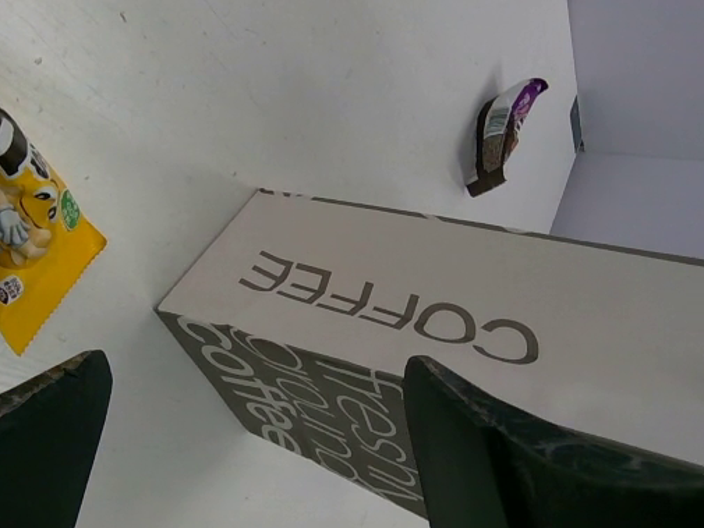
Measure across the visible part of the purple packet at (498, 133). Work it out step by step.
Real size: about 11.1 cm
Endpoints: (471, 193), (521, 82)
Size in the image = sqrt((521 - 471)^2 + (193 - 82)^2) = 122 px
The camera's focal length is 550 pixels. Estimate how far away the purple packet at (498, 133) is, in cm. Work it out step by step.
Distance = focal length * real size / size in the image = 550 * 11.1 / 122 = 50.0 cm
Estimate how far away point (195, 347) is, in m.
0.283
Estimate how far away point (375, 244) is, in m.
0.253
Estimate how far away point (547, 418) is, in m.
0.179
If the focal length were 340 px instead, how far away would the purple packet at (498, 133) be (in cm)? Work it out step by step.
Distance = focal length * real size / size in the image = 340 * 11.1 / 122 = 30.9 cm
